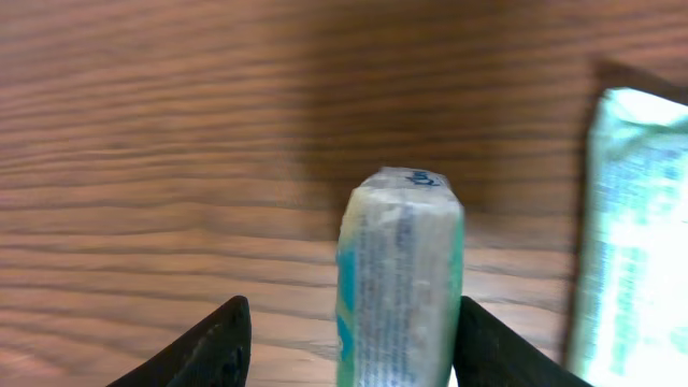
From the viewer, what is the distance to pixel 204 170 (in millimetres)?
144

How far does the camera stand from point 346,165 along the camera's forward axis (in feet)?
0.435

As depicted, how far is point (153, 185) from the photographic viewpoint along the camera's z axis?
14.9 cm

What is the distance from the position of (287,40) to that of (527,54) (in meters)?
0.084

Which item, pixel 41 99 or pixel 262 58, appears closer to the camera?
pixel 262 58

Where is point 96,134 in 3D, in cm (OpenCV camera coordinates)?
(-10.9, -2.6, 15.1)

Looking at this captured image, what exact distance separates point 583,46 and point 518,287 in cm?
8.5

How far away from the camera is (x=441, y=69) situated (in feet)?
0.399

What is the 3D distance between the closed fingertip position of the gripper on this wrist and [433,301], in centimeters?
3.0

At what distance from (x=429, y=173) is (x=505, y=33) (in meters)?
0.053

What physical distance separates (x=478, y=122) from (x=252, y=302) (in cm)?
11.6

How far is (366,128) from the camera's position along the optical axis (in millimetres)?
129

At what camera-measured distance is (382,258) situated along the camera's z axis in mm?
76

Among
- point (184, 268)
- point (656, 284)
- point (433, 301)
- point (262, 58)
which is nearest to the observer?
point (433, 301)

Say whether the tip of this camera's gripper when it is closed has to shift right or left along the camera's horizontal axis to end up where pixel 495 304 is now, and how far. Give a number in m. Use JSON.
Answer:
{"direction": "right", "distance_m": 0.057}

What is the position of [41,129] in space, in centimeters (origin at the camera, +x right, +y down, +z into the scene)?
(-13.8, -2.9, 15.6)

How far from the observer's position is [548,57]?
115mm

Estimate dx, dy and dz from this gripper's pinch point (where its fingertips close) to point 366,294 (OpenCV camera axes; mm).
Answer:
(5, -12, -18)

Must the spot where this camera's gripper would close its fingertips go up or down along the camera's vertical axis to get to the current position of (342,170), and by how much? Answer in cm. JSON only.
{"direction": "up", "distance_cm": 4.3}

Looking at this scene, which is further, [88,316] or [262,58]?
[88,316]

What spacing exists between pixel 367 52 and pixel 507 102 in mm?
52

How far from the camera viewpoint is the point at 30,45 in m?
0.150

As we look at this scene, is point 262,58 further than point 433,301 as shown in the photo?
Yes

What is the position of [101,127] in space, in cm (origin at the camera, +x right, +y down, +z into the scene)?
(-10.6, -2.9, 15.0)

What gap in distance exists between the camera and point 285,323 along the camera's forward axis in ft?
0.483

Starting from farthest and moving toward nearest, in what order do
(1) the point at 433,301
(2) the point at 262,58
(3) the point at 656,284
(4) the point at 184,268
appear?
(4) the point at 184,268 > (2) the point at 262,58 > (3) the point at 656,284 > (1) the point at 433,301
